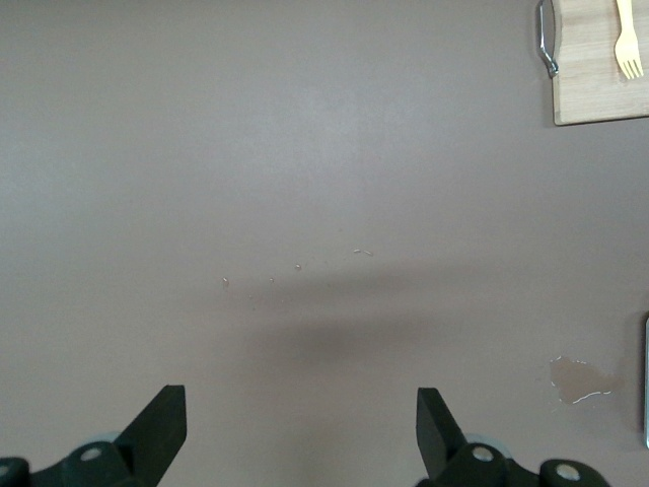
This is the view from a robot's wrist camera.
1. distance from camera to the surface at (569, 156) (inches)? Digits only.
19.8
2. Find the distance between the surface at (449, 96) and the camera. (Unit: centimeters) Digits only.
49.6
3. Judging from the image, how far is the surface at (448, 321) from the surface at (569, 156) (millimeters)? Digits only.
265
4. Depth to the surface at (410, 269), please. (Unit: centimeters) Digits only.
53.2
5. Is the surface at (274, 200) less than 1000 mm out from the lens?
yep
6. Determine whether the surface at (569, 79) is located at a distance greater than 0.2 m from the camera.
yep
